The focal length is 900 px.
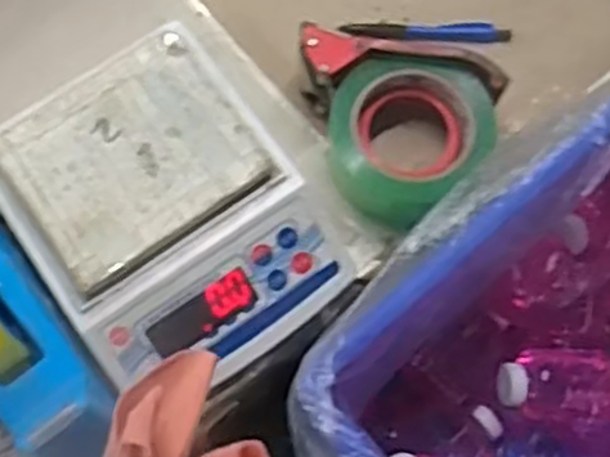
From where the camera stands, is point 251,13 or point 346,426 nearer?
point 346,426

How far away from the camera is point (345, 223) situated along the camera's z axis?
2.122ft

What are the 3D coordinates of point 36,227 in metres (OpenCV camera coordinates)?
(-0.168, -0.001, 0.562)

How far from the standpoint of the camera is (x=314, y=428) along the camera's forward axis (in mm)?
514

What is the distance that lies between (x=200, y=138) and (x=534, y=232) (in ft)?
0.73

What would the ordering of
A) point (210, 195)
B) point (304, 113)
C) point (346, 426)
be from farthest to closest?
point (304, 113), point (210, 195), point (346, 426)

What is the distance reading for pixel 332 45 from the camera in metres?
0.62

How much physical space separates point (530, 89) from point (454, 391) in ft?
0.79

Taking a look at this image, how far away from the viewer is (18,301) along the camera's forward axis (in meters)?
0.55

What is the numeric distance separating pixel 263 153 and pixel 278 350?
13.2cm

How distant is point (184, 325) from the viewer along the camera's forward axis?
58.0 cm

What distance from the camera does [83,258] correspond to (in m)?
0.56

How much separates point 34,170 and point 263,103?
0.18 m

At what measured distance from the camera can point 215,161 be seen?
0.57m

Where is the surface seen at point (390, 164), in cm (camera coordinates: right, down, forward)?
(6.3, -4.8, 66.7)

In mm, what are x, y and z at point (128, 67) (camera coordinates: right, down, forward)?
(-119, -108, 600)

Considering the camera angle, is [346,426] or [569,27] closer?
[346,426]

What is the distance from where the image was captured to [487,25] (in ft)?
2.30

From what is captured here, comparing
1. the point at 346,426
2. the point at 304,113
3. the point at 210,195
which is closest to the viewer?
the point at 346,426

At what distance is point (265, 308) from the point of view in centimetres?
59.6

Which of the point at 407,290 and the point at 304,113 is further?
the point at 304,113

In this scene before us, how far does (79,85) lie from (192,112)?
79 mm

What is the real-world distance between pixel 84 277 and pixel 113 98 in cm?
12.2
